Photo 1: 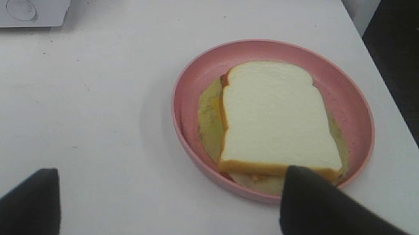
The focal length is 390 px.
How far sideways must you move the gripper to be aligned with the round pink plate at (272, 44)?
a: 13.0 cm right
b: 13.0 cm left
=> a
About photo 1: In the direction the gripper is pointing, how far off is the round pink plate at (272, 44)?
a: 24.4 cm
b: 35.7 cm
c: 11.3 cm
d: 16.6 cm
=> b
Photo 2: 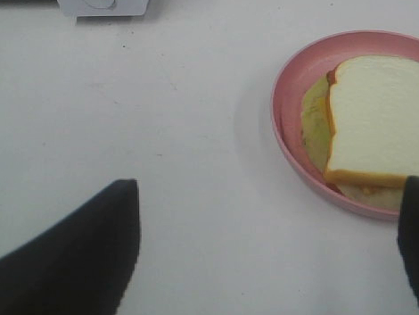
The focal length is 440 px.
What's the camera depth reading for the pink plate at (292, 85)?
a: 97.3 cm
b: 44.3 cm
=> b
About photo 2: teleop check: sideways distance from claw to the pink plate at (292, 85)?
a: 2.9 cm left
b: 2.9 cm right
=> b
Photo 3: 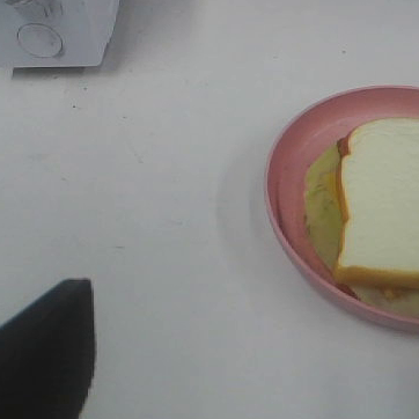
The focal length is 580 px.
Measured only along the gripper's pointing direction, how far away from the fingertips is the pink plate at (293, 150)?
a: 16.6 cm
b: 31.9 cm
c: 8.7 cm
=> b
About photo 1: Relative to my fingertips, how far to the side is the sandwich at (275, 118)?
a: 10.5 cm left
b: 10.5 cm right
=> b
